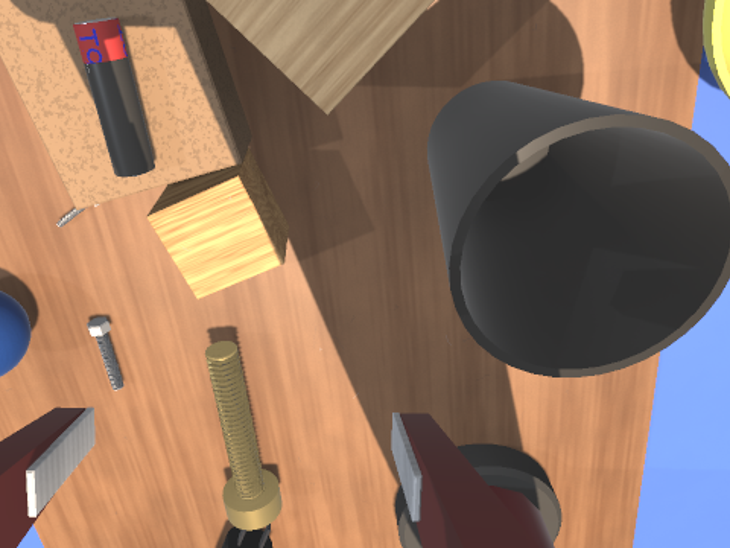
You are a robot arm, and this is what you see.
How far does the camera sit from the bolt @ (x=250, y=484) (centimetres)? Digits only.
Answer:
32.0
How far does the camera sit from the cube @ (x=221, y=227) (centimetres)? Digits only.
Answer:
23.6
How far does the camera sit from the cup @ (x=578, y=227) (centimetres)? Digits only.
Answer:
23.5
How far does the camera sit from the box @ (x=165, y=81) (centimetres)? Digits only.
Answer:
21.0
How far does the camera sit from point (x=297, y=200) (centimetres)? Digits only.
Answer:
27.4
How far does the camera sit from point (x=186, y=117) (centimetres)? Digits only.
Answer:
21.6
